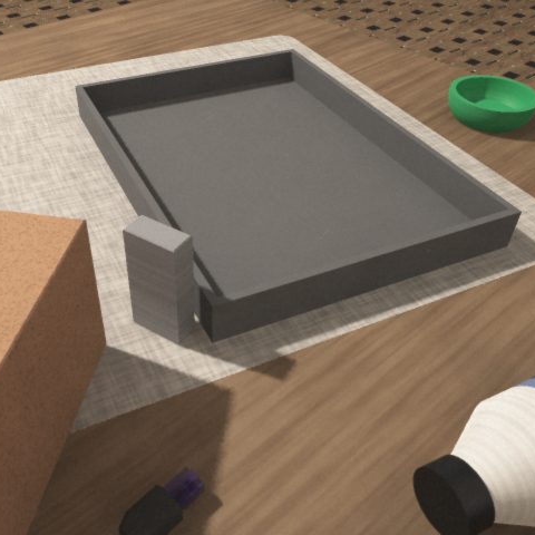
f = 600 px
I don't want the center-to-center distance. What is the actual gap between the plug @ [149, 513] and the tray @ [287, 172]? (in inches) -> 3.2 in.
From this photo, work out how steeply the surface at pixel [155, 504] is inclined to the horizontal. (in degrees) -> 0°.
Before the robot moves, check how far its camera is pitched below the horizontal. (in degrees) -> 41°.
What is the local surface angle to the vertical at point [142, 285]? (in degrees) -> 0°.
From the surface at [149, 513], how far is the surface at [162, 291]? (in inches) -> 4.3 in.
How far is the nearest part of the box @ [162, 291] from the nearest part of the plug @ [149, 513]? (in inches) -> 3.1 in.
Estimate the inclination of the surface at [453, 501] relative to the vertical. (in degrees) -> 1°.
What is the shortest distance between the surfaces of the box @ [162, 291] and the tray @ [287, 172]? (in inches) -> 0.2 in.
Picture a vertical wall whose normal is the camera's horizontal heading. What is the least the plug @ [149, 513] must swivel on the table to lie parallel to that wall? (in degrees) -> 49°.
